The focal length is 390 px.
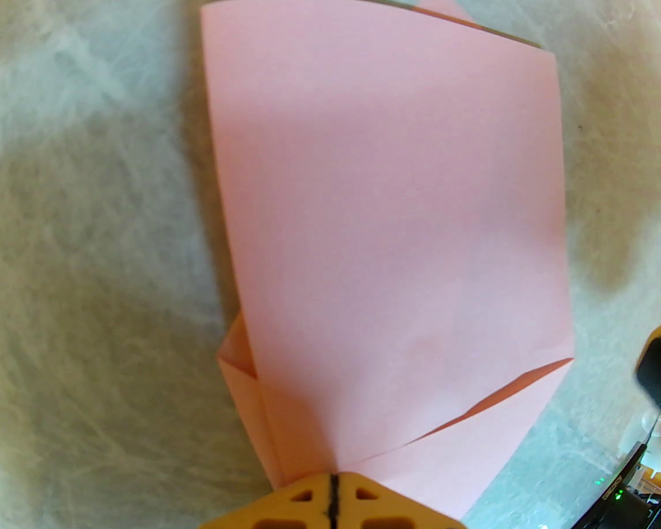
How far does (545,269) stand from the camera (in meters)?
0.107

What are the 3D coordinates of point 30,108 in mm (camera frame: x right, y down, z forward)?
(-50, -27, 45)

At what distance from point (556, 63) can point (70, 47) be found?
0.422ft

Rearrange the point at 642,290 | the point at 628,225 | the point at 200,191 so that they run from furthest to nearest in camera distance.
the point at 642,290, the point at 628,225, the point at 200,191

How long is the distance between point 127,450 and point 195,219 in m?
0.049

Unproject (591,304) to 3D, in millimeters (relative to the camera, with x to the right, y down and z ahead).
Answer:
(107, 14, 131)

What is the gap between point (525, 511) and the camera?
161 mm

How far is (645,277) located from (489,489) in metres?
0.148

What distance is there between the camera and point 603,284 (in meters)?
0.132

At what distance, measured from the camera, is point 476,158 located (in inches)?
3.32

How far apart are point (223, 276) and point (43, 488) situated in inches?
2.64

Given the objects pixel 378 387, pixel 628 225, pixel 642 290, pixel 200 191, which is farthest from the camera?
pixel 642 290

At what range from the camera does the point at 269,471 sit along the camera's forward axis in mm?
80

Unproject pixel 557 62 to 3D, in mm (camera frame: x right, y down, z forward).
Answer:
(73, -67, 95)

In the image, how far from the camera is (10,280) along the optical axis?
0.049 meters

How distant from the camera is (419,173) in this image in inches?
3.09

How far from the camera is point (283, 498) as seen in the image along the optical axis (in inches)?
2.79

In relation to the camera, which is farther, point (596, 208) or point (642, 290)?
point (642, 290)

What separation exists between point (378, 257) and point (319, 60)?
0.040 meters

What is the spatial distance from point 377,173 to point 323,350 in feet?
0.120

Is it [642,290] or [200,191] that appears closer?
[200,191]

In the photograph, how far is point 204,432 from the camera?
7.1cm

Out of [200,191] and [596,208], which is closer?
[200,191]
